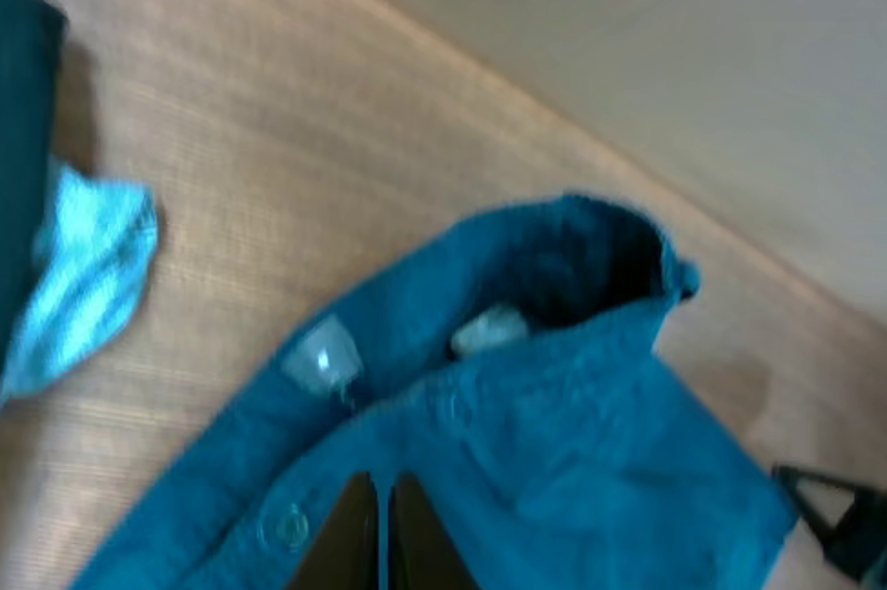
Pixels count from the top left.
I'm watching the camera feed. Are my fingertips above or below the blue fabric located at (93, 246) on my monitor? Below
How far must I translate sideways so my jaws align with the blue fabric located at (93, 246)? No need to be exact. Left 4 inches
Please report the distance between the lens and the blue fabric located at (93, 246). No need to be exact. Around 8 inches
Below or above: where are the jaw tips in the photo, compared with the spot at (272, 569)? Above
